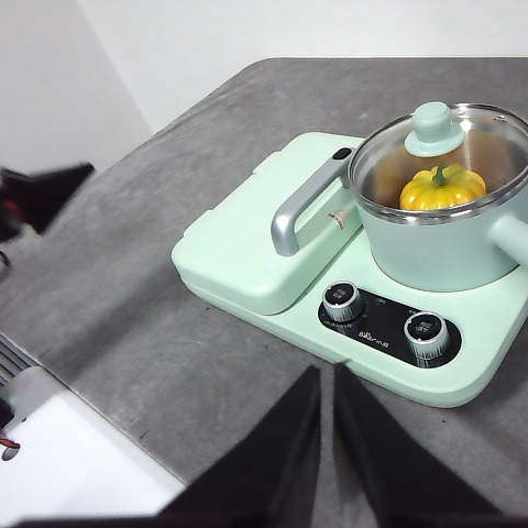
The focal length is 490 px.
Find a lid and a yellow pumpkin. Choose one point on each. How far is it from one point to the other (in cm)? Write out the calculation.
Lid: pixel (475, 151), depth ≈ 44.9 cm
Yellow pumpkin: pixel (439, 187), depth ≈ 45.0 cm
Offset in the image plane ≈ 4.6 cm
Depth offset = 45.0 − 44.9 = 0.1 cm
Distance = √(offset in the image plane² + depth offset²) = √(4.6² + 0.1²) = 4.6 cm
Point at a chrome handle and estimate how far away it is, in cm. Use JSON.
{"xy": [333, 169], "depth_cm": 48.5}
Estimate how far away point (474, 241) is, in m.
0.384
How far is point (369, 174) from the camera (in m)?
0.458
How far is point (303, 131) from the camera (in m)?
0.826
